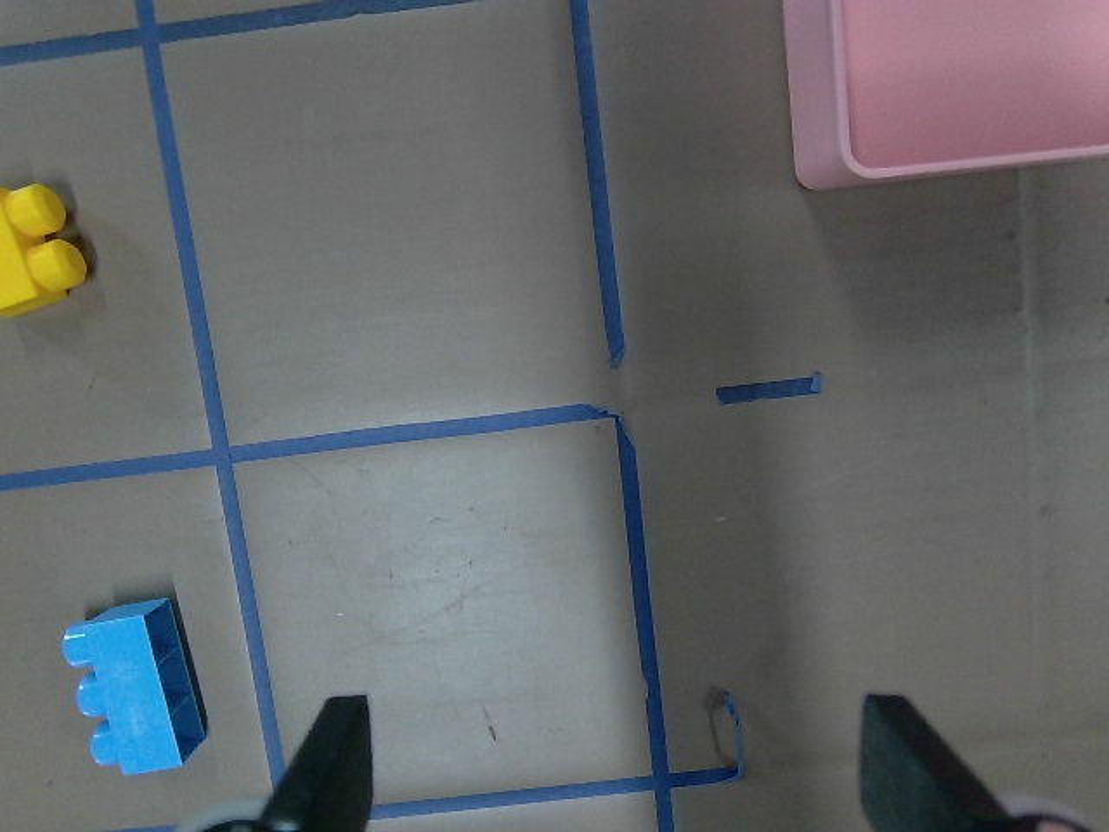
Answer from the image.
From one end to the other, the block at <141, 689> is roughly 3.9 inches.
